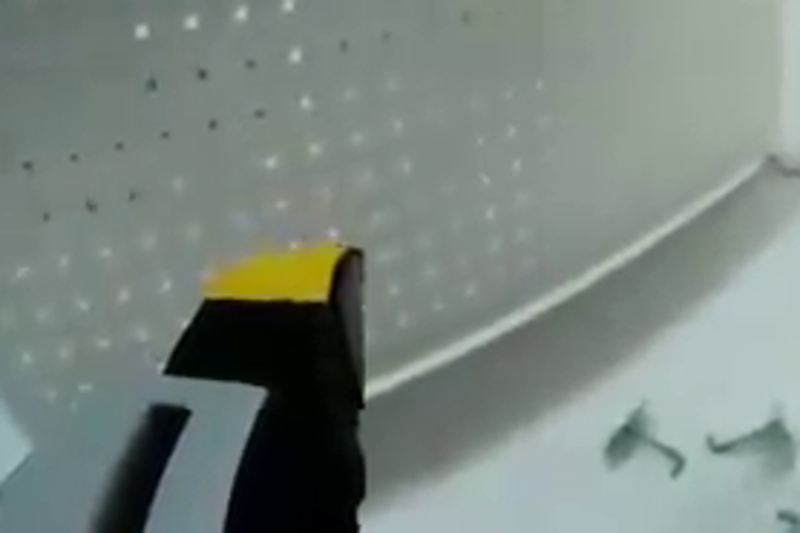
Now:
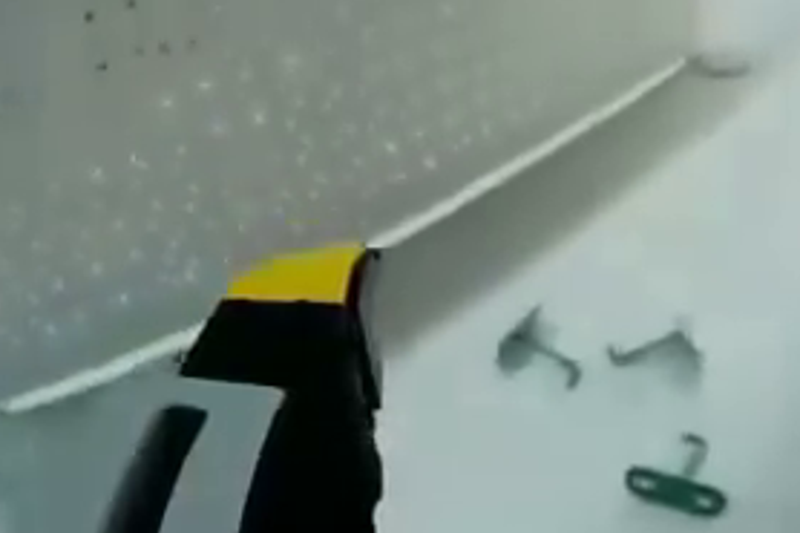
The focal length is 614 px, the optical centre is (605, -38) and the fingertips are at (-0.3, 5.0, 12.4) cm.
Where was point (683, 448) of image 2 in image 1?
[781, 525]
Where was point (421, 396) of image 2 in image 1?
[533, 480]
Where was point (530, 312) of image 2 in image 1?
[637, 407]
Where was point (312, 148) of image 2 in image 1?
[381, 226]
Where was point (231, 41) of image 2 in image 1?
[303, 116]
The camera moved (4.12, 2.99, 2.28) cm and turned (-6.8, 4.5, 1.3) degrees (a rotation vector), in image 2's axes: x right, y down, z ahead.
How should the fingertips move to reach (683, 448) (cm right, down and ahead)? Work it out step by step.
Match in image 1: (781, 525)
Lens distortion: too large to triangulate
Depth by eye ≈ 21.2 cm
Right of the camera ≈ 3.5 cm
Down from the camera ≈ 22.0 cm
From the fingertips = (right, down, depth) − fingertips = (3.5, 22.0, 21.2) − (-0.3, 5.0, 12.4) = (3.8, 17.0, 8.8) cm
Is that point where the fingertips would close? no
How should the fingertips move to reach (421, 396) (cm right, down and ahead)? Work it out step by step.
Match in image 1: (533, 480)
Lens distortion: too large to triangulate
Depth by eye ≈ 24.4 cm
Right of the camera ≈ -9.4 cm
Down from the camera ≈ 22.0 cm
From the fingertips = (right, down, depth) − fingertips = (-9.4, 22.0, 24.4) − (-0.3, 5.0, 12.4) = (-9.1, 17.0, 12.0) cm
Is that point where the fingertips would close? no
